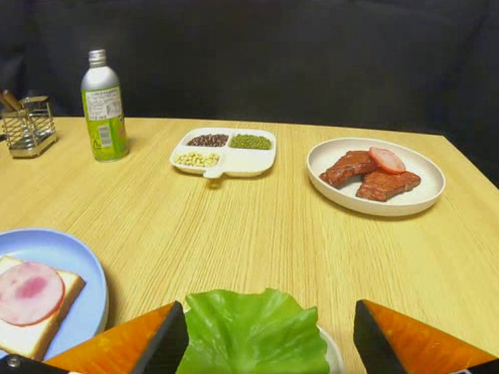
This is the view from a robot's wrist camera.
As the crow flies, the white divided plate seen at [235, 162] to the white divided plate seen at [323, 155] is 13.8 cm.
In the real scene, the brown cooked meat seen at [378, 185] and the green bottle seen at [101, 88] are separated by 43.5 cm, point to point.
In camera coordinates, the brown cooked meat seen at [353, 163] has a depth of 45.4 cm.
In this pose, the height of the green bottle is 18.4 cm.
